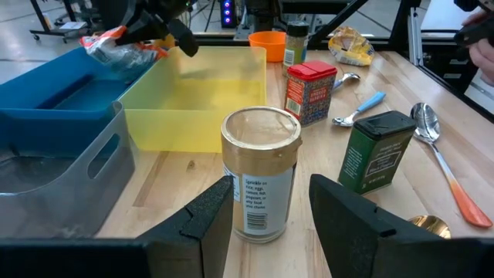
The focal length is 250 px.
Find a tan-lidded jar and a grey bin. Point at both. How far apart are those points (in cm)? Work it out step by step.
Tan-lidded jar: pixel (261, 140), depth ≈ 17.3 cm
Grey bin: pixel (60, 189), depth ≈ 18.5 cm
Offset in the image plane ≈ 15.4 cm
Depth offset = 18.5 - 17.3 = 1.2 cm
Distance = √(offset in the image plane² + depth offset²) = √(15.4² + 1.2²) = 15.4 cm
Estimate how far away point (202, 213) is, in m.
0.070
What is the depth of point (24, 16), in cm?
436.0
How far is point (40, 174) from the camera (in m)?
0.302
